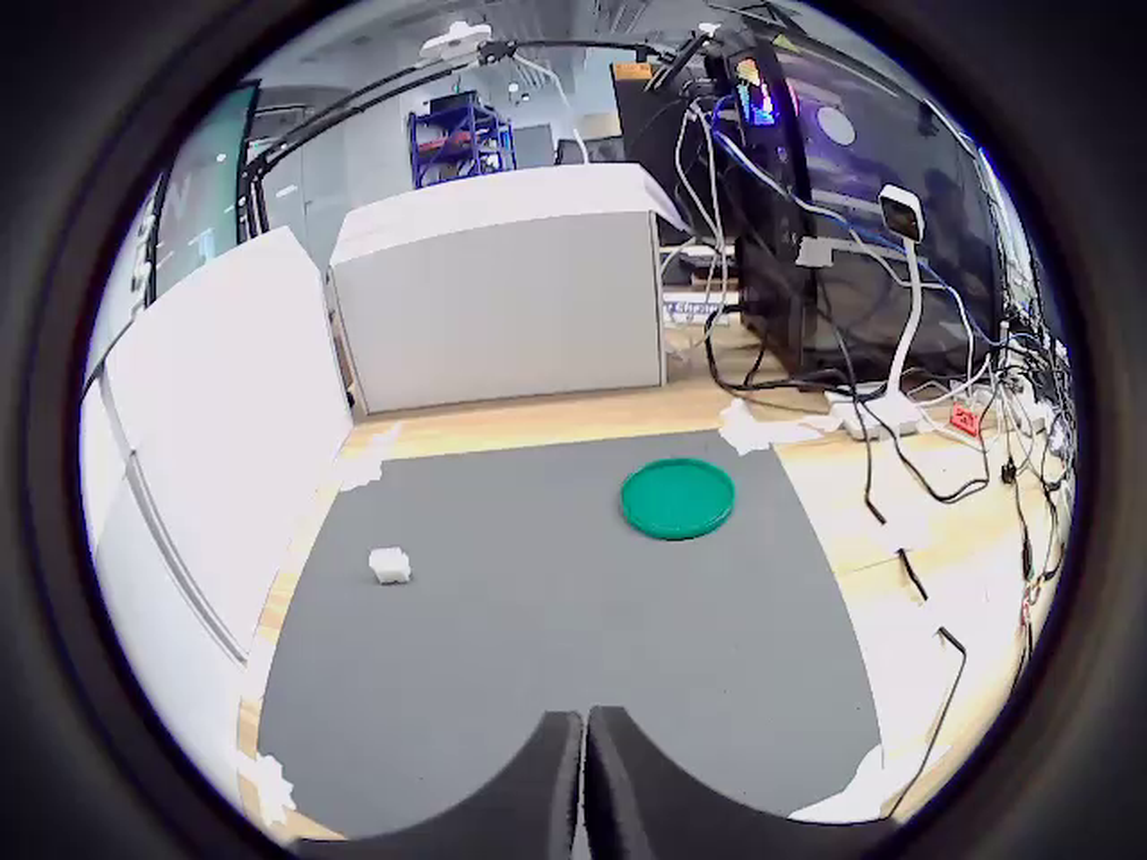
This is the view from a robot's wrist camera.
The width across the green lid works out to 84 mm.
The green lid is at a depth of 366 mm.
